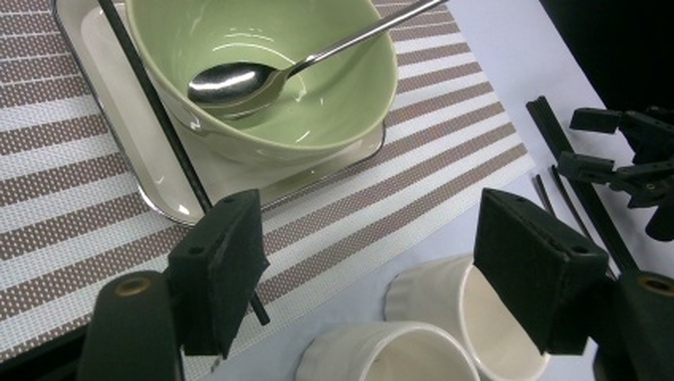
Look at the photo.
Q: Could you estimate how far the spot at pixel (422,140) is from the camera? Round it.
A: about 0.27 m
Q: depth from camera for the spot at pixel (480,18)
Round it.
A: about 0.37 m
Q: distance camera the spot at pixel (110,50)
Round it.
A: about 0.18 m
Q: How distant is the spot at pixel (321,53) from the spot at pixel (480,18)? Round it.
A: about 0.26 m
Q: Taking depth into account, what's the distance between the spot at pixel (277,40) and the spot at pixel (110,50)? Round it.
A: about 0.09 m
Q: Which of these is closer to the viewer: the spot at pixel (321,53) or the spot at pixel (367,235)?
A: the spot at pixel (321,53)
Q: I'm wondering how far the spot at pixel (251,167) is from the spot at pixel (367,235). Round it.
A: about 0.08 m
